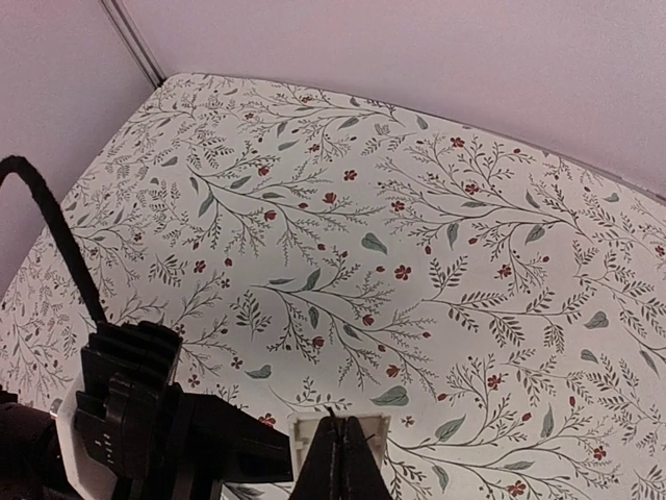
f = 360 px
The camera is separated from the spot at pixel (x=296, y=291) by 14.5 inches.
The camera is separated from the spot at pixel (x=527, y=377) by 11.2 inches.
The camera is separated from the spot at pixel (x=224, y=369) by 13.4 inches.
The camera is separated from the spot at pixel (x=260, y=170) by 18.0 inches.
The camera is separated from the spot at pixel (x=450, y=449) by 10.6 inches.
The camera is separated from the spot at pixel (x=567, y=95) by 13.0 inches.
